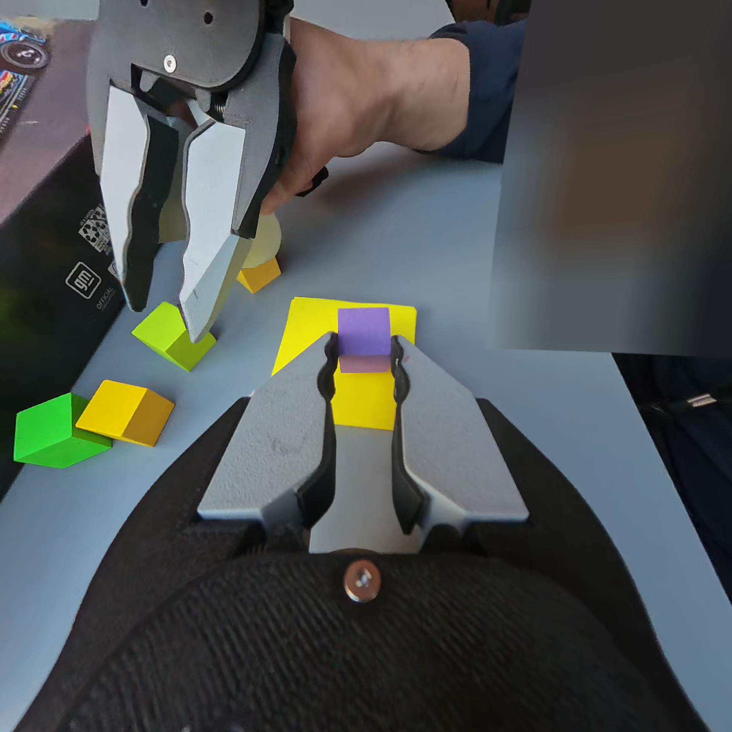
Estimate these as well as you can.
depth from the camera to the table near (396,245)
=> About 22.7 centimeters
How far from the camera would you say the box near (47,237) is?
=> About 15.7 centimeters
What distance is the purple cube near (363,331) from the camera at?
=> About 14.6 centimeters
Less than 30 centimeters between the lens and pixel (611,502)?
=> Yep
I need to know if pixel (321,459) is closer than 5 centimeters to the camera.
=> Nope
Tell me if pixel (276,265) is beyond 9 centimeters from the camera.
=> Yep
